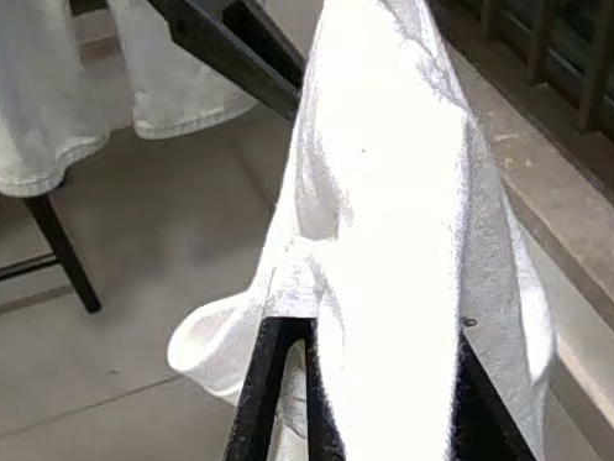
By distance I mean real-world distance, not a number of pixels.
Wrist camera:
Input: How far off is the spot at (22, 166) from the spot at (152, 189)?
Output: Just about 618mm.
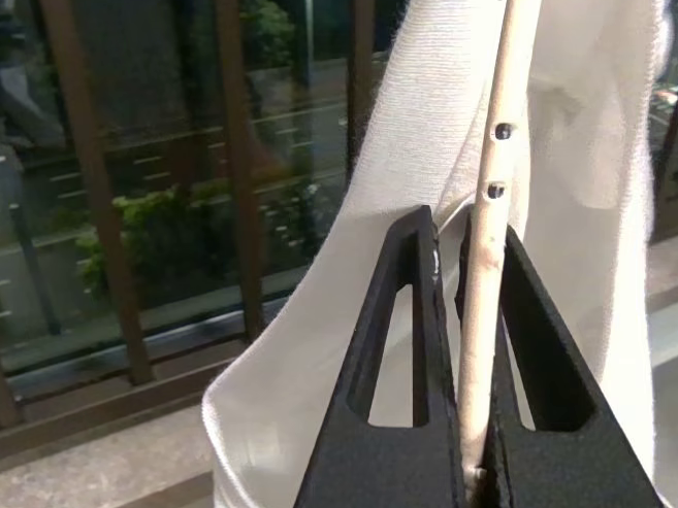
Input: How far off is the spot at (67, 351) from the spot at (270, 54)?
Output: Just about 364mm.
